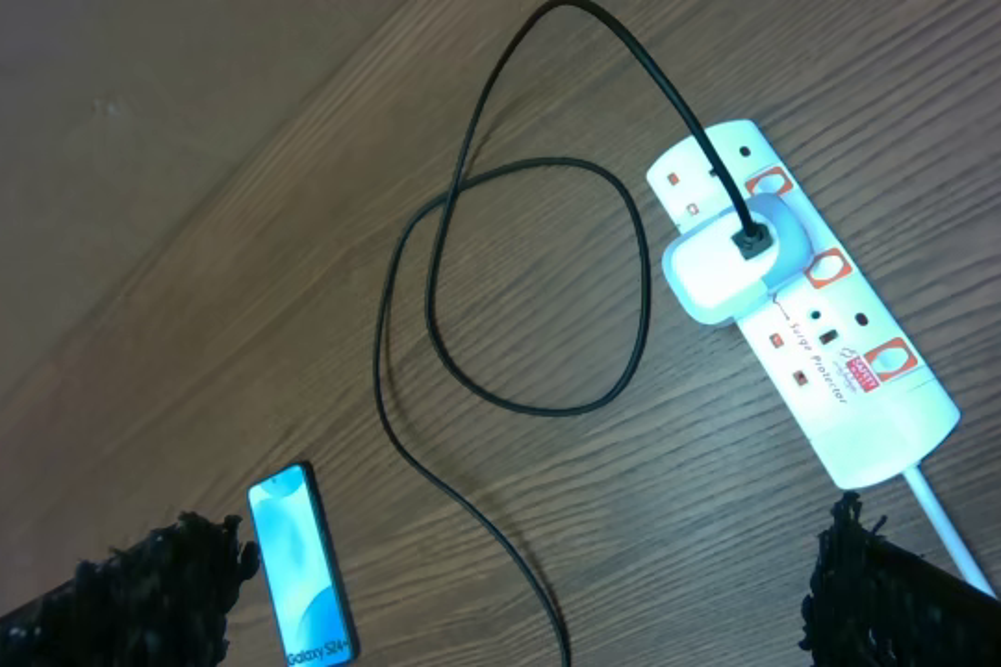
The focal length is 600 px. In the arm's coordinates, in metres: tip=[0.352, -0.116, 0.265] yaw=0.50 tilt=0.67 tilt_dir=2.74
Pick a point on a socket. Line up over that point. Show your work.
Socket: pixel (833, 362)
Spot straight below the gripper: (749, 430)
Gap right in the picture ≈ 0.044 m
Gap up in the picture ≈ 0.037 m
Picture right, in the arm's axes = (cos(yaw), sin(yaw)) = (cos(0.50), sin(0.50)) = (0.878, 0.479)
Picture up, in the arm's axes = (-sin(yaw), cos(yaw)) = (-0.479, 0.878)
Move = gap right × picture right + gap up × picture up = 0.044 × (0.878, 0.479) + 0.037 × (-0.479, 0.878) = (0.021, 0.054) m
Target = tip + move = (0.352, -0.116) + (0.021, 0.054) = (0.373, -0.062) m
Length of the move = √(0.021² + 0.054²) = 0.058 m
Already lined up (within 0.02 m)? 0.058 ≥ 0.02, so no
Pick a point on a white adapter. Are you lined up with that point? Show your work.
White adapter: pixel (722, 264)
Spot straight below the gripper: (749, 430)
Gap right in the picture ≈ -0.004 m
Gap up in the picture ≈ 0.085 m
Picture right, in the arm's axes = (cos(yaw), sin(yaw)) = (cos(0.50), sin(0.50)) = (0.878, 0.479)
Picture up, in the arm's axes = (-sin(yaw), cos(yaw)) = (-0.479, 0.878)
Move = gap right × picture right + gap up × picture up = -0.004 × (0.878, 0.479) + 0.085 × (-0.479, 0.878) = (-0.044, 0.073) m
Target = tip + move = (0.352, -0.116) + (-0.044, 0.073) = (0.308, -0.043) m
Length of the move = √((-0.044)² + 0.073²) = 0.085 m
Lined up (within 0.02 m)? 0.085 ≥ 0.02, so no
